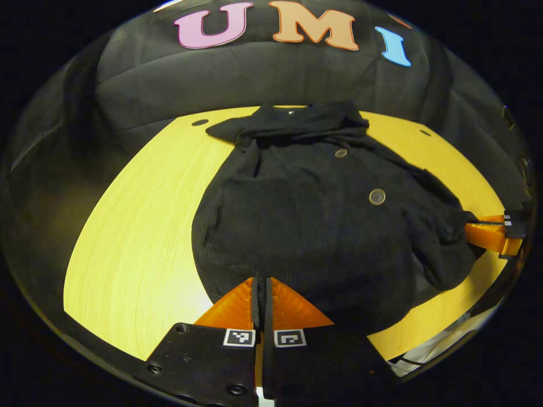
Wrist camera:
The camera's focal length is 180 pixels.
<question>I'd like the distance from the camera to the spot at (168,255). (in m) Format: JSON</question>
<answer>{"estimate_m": 0.162}</answer>
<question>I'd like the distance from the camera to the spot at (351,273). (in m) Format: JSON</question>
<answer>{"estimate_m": 0.137}</answer>
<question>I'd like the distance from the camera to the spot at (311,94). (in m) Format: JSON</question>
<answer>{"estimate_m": 0.567}</answer>
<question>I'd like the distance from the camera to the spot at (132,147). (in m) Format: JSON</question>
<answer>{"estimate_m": 0.589}</answer>
